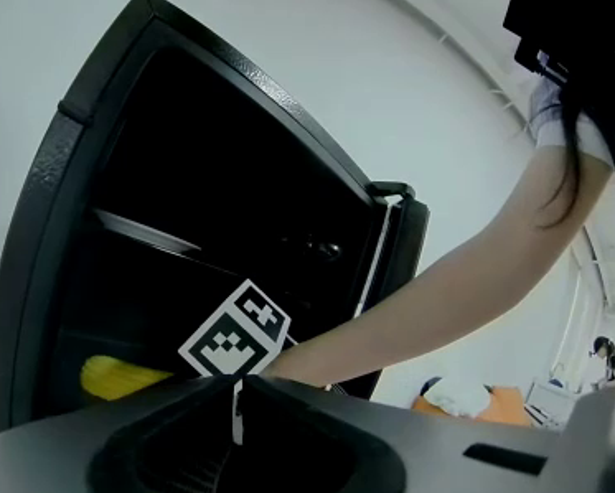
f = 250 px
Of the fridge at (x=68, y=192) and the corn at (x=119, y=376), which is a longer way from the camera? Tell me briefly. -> That's the corn.
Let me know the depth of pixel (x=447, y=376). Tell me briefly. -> The camera is 1516 mm from pixel (x=447, y=376).
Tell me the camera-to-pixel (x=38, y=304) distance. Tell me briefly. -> Around 87 mm.
